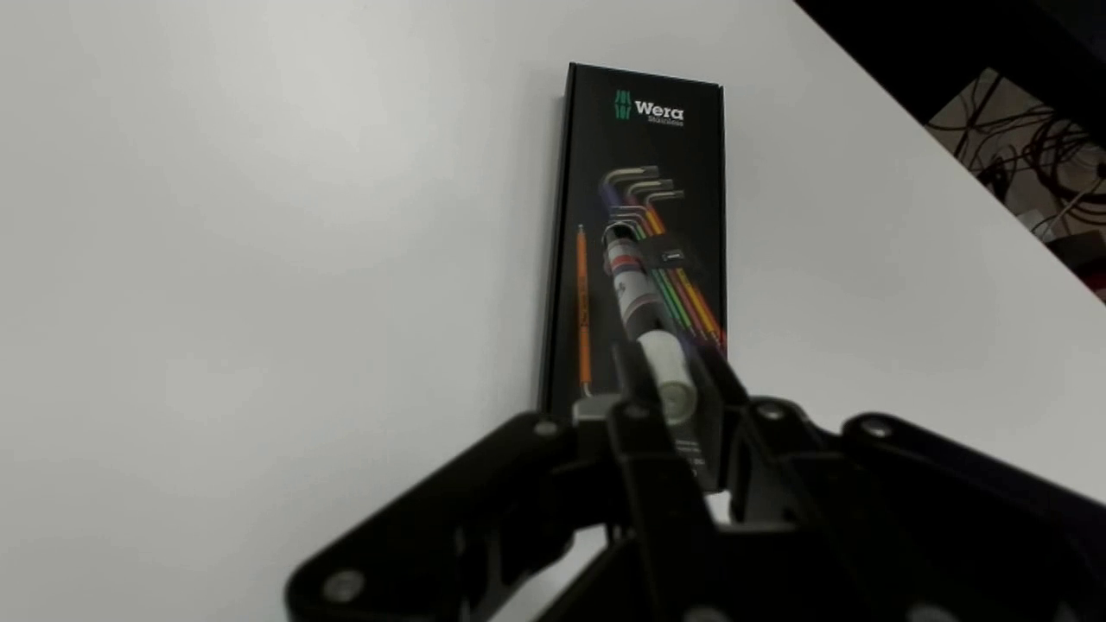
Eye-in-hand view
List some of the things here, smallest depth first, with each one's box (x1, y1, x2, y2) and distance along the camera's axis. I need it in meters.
1. black Wera tool box: [539, 63, 726, 465]; 0.190 m
2. black cable: [976, 144, 1018, 204]; 1.357 m

